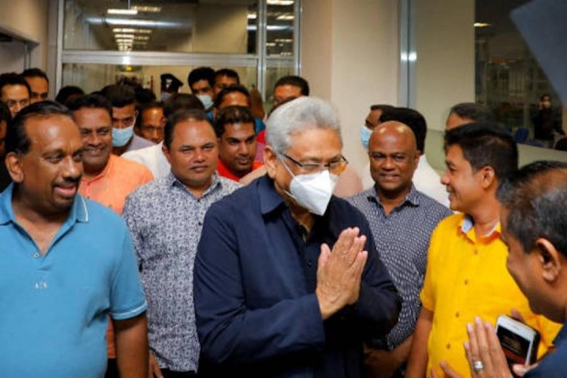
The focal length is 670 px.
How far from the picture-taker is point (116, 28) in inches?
323

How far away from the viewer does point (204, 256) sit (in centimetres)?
186

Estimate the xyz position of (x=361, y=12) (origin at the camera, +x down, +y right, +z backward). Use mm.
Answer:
(-1553, 684, -5922)

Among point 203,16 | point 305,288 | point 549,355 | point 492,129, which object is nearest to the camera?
point 549,355

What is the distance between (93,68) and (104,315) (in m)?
6.58

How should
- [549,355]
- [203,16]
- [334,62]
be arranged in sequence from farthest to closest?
1. [203,16]
2. [334,62]
3. [549,355]

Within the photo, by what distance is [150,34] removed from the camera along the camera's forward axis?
817cm

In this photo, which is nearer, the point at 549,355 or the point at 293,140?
the point at 549,355

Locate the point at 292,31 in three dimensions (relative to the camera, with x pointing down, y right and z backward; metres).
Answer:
(-1.88, 0.10, -8.05)

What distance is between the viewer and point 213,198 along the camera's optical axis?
2.79 metres

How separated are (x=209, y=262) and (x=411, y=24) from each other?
451 cm

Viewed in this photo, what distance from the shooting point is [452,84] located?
5.42m

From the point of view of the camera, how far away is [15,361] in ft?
6.07

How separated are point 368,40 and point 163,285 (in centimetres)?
393

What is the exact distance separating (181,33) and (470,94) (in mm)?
4247

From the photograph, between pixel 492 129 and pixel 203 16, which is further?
pixel 203 16

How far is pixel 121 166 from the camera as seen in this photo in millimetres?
3113

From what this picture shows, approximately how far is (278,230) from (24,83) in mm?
3293

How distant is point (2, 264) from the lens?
73.2 inches

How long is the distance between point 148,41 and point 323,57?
109 inches

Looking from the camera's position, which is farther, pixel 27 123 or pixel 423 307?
pixel 423 307

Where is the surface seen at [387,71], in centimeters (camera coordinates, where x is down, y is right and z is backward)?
(-104, 93, -599)

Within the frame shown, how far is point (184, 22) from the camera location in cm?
824
